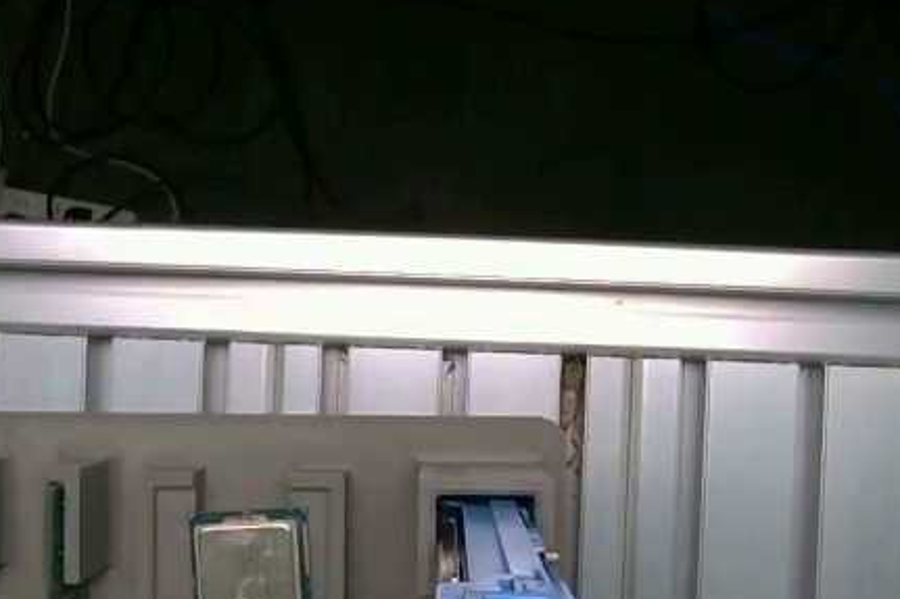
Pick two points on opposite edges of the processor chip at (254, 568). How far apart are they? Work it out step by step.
Physical span ≈ 3.5 cm
Edge pixels: (196, 572), (306, 566)
Apparent span = √((306 − 196)² + (572 − 566)²) = 110 px
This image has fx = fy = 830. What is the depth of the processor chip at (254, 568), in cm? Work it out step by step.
Distance from the camera = focal length × physical span / apparent span = 830 × 3.5 / 110 = 26.4 cm
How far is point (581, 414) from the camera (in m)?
0.280
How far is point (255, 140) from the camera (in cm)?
112.5
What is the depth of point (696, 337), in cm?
27.7
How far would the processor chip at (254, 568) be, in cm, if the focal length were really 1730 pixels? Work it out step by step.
Distance from the camera = focal length × physical span / apparent span = 1730 × 3.5 / 110 = 55.0 cm
